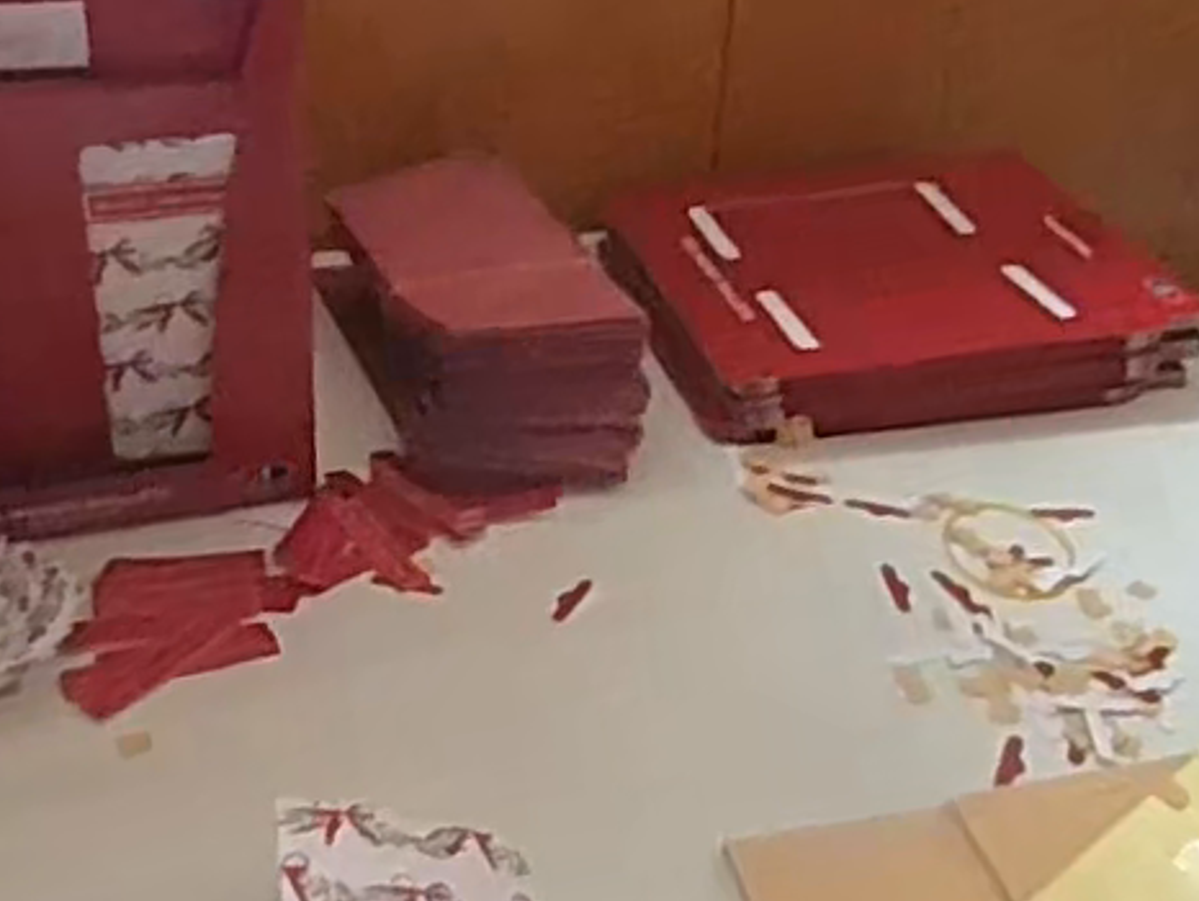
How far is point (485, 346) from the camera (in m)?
0.681
